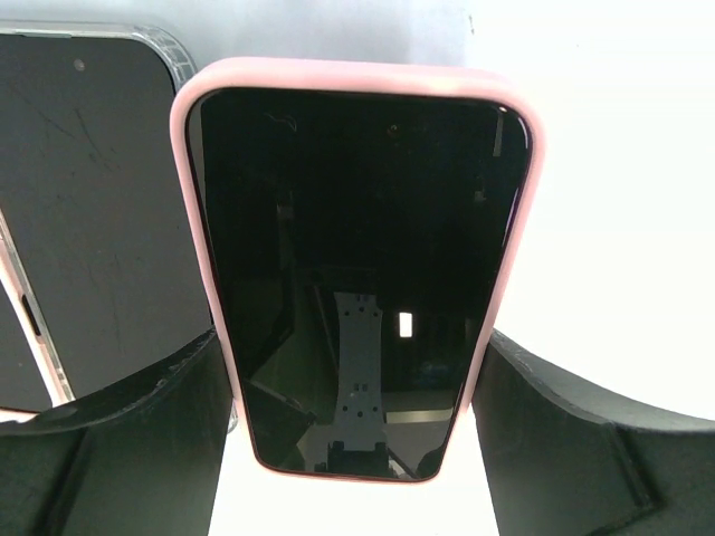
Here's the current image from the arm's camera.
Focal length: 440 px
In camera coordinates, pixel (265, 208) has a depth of 8.9 centimetres.
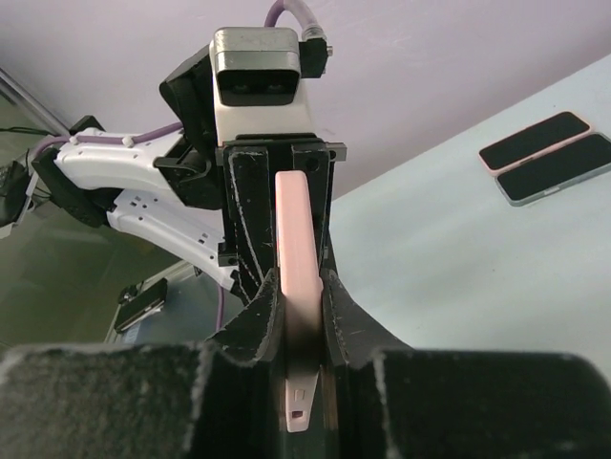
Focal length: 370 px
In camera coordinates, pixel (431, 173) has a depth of 68.0 centimetres.
